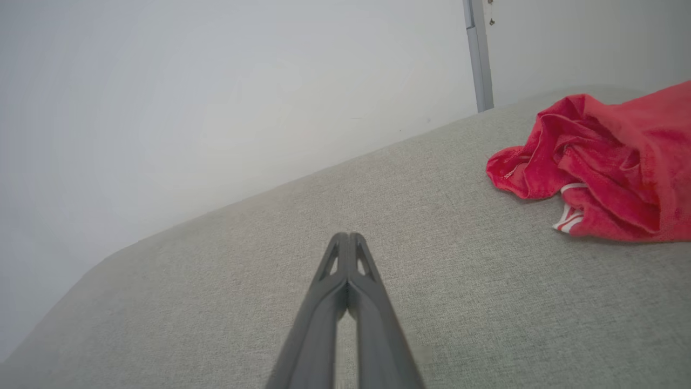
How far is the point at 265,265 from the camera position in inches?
11.32

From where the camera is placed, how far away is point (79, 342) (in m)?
0.337

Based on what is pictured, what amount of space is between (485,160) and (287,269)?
239mm

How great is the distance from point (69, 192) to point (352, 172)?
72.7 centimetres

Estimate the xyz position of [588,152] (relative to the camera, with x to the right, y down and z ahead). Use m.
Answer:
(0.188, -0.031, 0.201)

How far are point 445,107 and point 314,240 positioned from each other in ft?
1.429

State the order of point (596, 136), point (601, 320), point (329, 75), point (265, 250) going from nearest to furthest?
point (601, 320) < point (596, 136) < point (265, 250) < point (329, 75)

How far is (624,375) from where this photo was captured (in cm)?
12.1

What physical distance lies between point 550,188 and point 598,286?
3.39 inches

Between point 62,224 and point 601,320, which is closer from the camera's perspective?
point 601,320

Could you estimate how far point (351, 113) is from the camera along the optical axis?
57.2 cm

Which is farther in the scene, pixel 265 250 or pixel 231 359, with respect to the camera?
pixel 265 250

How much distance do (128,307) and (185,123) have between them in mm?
383

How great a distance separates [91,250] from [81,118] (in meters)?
0.386

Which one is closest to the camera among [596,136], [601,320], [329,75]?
[601,320]

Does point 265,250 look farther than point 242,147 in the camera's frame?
No

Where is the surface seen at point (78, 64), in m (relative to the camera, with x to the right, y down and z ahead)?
(-0.512, -0.248, 0.492)

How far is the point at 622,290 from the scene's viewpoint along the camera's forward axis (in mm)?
147

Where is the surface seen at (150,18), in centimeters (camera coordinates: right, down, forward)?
(-34.8, -31.3, 46.5)

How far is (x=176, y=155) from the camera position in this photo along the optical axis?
0.608m

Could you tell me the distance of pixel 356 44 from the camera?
1.668 feet

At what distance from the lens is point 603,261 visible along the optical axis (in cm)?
16.3

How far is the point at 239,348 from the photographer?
0.723ft
